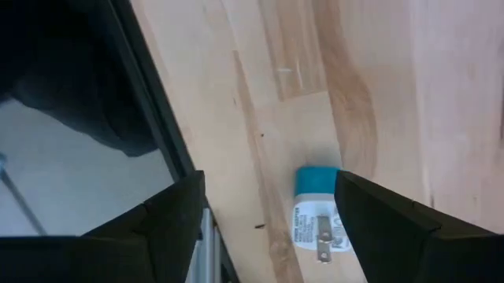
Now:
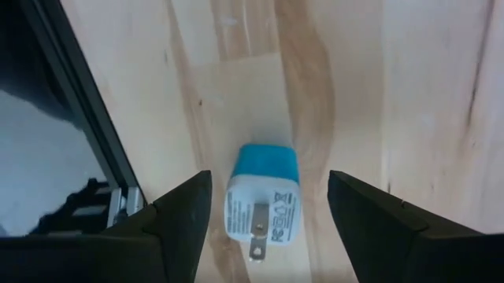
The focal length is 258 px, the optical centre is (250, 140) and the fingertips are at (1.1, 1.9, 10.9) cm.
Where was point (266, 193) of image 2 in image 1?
[326, 207]
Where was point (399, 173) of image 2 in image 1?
[441, 186]
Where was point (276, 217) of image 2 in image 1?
[335, 227]
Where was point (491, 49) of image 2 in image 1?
out of view
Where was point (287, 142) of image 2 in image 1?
[337, 164]
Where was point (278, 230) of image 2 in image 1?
[337, 238]
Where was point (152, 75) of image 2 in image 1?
[223, 115]
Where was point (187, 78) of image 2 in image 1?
[252, 116]
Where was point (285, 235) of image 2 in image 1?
[344, 242]
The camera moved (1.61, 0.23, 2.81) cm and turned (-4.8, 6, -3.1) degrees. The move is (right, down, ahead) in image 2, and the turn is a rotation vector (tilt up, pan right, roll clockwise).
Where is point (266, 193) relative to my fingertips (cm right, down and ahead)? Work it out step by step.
Same point in image 1: (326, 207)
Lens distortion: small
Without the rotation = (326, 207) rotated by (4.8, -6, 3.1) degrees = (293, 186)
Parallax in x = 293 − 266 = 27 px
Pixels from centre = 293 − 250 = 43 px
Depth = (focal length × move right − pixels from centre × move ahead) ÷ parallax = (258 × 1.61 − 43 × 2.81) ÷ 27 = (415.38 − 120.83) ÷ 27 = 294.55 ÷ 27 = 10.9 cm
Right of the camera = (x − centre x) × depth ÷ focal length = (266 − 250) × 10.9 ÷ 258 = 0.7 cm
Down from the camera = (y − centre y) × depth ÷ focal length = (193 − 140) × 10.9 ÷ 258 = 2.2 cm
From the fingertips = (right, down, depth) − fingertips = (0.7, 2.2, 10.9) − (1.1, 1.9, 10.9) = (-0.4, 0.3, 0.0) cm
Between the fingers? yes
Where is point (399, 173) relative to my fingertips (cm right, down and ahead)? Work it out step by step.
Same point in image 1: (441, 186)
Lens distortion: small
Without the rotation = (441, 186) rotated by (4.8, -6, 3.1) degrees = (398, 170)
Parallax in y = 170 − 173 = -3 px, too small to triangulate
Depth by eye ≈ 13.1 cm
Right of the camera = (x − centre x) × depth ÷ focal length = (399 − 250) × 13.1 ÷ 258 = 7.6 cm
Down from the camera = (y − centre y) × depth ÷ focal length = (173 − 140) × 13.1 ÷ 258 = 1.7 cm
From the fingertips = (right, down, depth) − fingertips = (7.6, 1.7, 13.1) − (1.1, 1.9, 10.9) = (6.5, -0.2, 2.2) cm
Between the fingers? no
